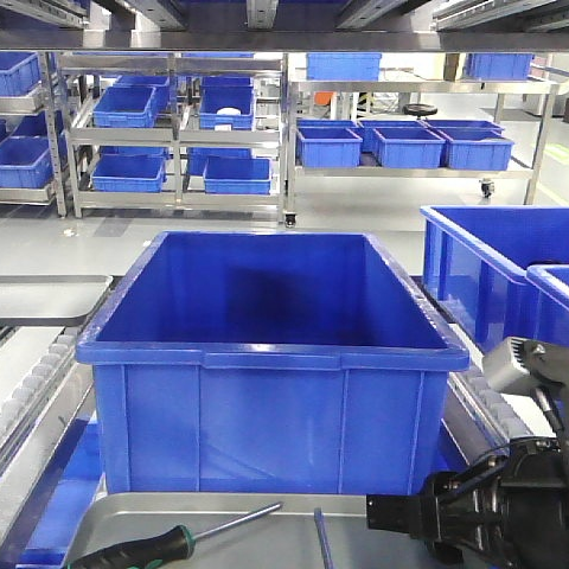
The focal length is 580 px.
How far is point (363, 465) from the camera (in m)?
0.565
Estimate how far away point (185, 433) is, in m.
0.556
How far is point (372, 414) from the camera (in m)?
0.546
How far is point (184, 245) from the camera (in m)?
0.961
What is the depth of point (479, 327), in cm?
92.1
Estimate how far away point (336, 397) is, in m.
0.541
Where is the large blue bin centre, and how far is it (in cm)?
(227, 362), 51.0 cm
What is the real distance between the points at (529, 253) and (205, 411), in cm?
91.2
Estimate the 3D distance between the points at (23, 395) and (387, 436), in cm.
51.2
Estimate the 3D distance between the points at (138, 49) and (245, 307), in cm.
48.5
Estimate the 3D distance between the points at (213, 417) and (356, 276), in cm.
48.0
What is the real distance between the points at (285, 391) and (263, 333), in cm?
44.5
